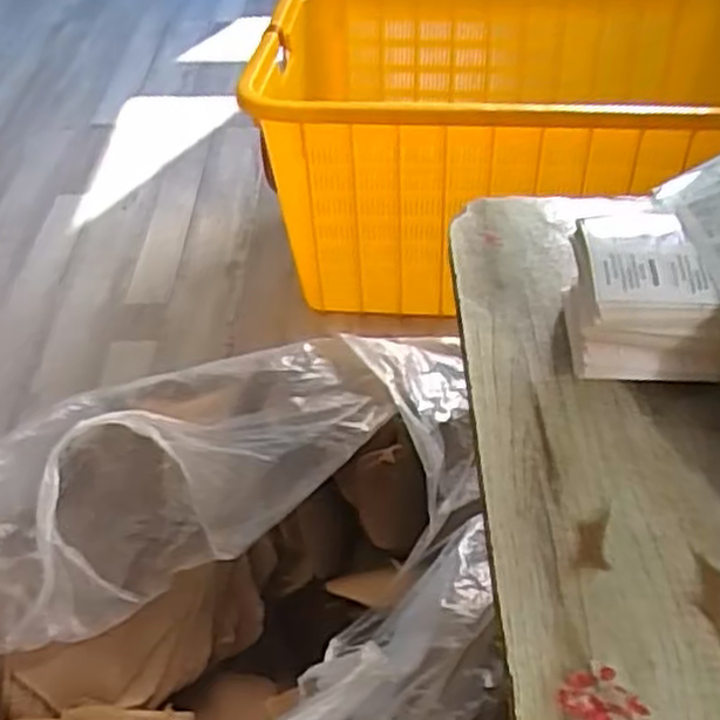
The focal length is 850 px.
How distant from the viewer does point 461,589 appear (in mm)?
597

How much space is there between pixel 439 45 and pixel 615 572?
1.351 metres

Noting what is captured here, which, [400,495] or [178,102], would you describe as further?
[178,102]

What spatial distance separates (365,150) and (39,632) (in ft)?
2.519

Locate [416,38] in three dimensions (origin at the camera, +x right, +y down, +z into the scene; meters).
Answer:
(0.105, -0.593, 1.569)

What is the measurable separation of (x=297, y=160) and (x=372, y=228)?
0.161 meters

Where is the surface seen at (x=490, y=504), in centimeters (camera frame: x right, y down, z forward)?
(6.8, 7.5, 44.1)

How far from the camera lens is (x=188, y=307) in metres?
1.455

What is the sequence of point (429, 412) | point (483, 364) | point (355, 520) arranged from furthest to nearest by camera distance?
point (355, 520) > point (429, 412) > point (483, 364)

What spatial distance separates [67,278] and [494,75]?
2.858 ft

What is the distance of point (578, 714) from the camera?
360 mm

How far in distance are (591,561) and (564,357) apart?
0.481ft

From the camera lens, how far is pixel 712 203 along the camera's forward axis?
1.609ft

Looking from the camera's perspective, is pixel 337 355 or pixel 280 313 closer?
pixel 337 355

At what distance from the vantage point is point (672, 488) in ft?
1.464

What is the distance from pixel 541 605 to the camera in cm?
39.8

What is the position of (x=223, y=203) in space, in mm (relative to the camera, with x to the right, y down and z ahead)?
(-266, -305, 1666)

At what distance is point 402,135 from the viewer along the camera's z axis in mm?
1146

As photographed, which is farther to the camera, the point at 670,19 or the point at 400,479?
the point at 670,19

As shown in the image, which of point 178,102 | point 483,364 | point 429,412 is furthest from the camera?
point 178,102

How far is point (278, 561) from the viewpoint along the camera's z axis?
0.771m

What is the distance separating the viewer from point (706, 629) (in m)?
0.389

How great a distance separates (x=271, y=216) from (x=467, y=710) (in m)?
1.230
